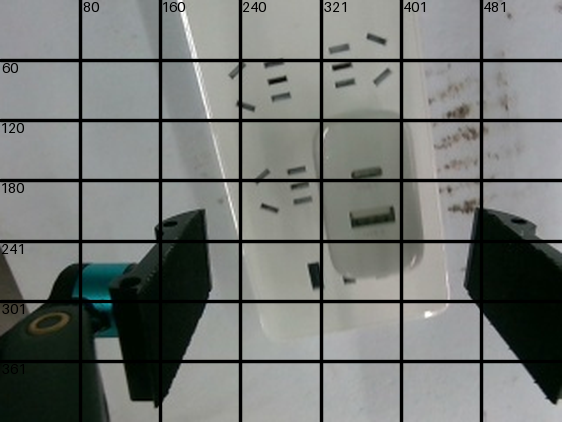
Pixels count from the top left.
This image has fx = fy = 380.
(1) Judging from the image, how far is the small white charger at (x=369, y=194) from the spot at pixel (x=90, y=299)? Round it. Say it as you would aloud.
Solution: eleven centimetres
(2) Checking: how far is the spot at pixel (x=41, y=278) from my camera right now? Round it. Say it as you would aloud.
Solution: twenty-one centimetres
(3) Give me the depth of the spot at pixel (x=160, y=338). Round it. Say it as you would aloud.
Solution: seven centimetres
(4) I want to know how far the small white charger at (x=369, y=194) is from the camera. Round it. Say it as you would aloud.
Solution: sixteen centimetres
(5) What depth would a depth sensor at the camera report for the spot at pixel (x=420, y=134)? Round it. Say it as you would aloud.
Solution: fifteen centimetres
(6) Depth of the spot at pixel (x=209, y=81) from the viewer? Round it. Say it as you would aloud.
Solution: fifteen centimetres
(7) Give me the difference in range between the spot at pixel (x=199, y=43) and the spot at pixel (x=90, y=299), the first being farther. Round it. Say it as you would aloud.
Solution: seven centimetres
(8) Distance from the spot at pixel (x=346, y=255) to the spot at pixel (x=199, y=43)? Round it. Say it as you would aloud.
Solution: ten centimetres
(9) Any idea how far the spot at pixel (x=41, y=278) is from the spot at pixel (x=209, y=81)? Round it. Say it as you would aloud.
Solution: fifteen centimetres
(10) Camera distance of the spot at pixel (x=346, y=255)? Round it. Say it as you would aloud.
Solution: sixteen centimetres
